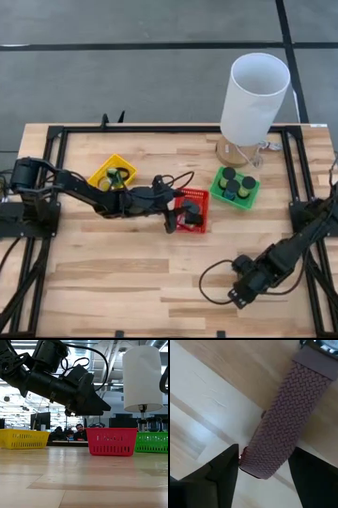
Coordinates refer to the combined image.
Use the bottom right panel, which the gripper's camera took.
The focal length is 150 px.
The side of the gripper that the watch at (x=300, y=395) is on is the right.
